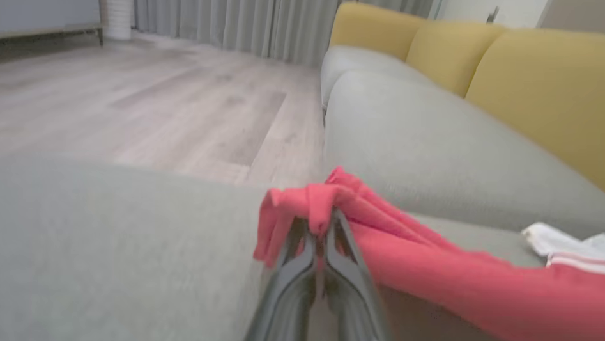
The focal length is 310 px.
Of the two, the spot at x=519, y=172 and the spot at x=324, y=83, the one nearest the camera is the spot at x=519, y=172.
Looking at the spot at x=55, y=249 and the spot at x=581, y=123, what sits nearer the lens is the spot at x=55, y=249.
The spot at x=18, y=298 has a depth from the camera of one hundred seventy-three millimetres.
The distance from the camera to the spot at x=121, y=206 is two hundred sixty-eight millimetres.
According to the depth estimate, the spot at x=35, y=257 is two hundred three millimetres from the camera.
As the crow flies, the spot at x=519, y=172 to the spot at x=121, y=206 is six hundred thirty-six millimetres.
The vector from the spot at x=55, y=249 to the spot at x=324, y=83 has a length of one thousand seven hundred eighty-six millimetres.
